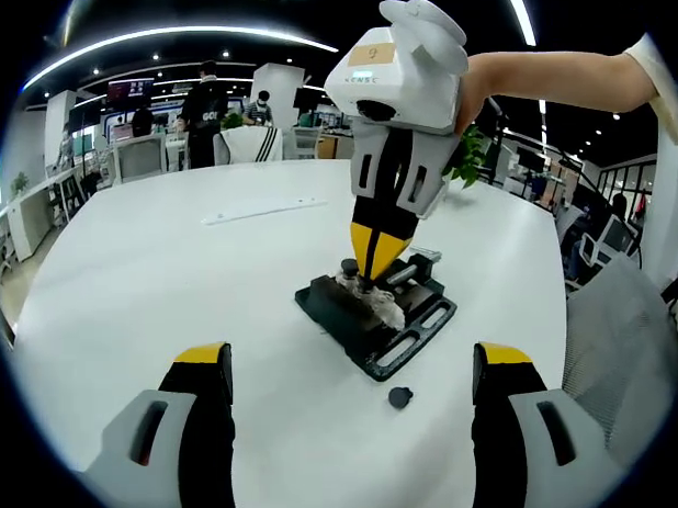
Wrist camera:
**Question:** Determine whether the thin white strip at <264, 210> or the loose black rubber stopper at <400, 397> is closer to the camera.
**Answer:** the loose black rubber stopper

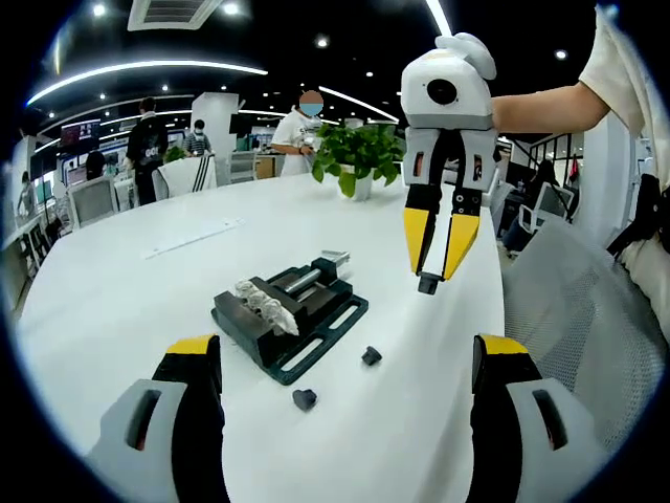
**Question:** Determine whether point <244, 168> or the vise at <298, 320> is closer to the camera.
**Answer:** the vise at <298, 320>

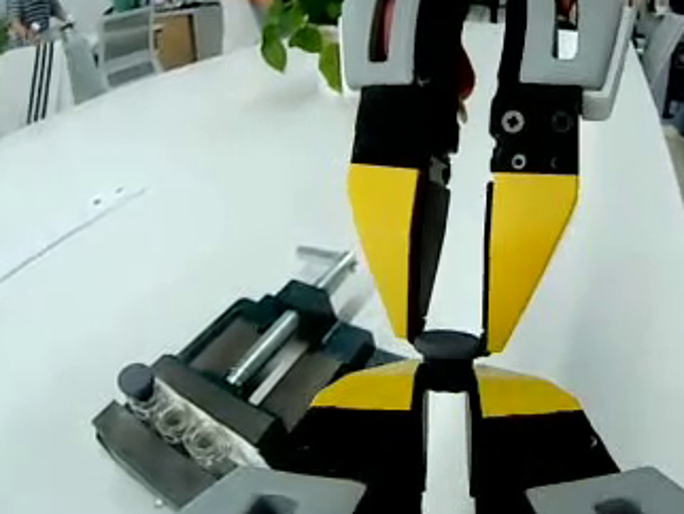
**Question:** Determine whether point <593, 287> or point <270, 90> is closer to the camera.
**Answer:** point <593, 287>

